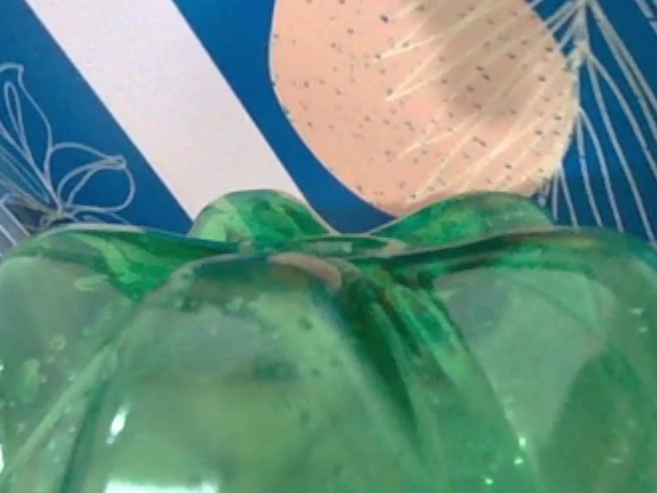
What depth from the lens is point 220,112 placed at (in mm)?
490

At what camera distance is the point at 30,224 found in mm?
741

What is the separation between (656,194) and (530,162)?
0.06 meters

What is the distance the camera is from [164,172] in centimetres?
56.5

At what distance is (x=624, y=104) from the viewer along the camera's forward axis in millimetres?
344

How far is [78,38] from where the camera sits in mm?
514

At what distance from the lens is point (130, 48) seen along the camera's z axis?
1.619ft

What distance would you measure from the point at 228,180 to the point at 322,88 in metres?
0.13

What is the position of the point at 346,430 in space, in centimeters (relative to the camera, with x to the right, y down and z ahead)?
(0.1, 1.5, 6.3)

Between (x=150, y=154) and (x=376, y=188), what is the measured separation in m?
0.18

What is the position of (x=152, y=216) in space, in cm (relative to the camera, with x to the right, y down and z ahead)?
(-13.7, -2.3, 61.7)

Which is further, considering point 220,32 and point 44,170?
point 44,170

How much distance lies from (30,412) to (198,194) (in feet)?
1.64

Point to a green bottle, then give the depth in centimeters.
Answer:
(338, 456), 6.2 centimeters

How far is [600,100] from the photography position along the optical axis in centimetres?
34.8

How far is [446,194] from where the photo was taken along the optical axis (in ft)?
1.43

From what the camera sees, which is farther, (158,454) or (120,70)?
(120,70)
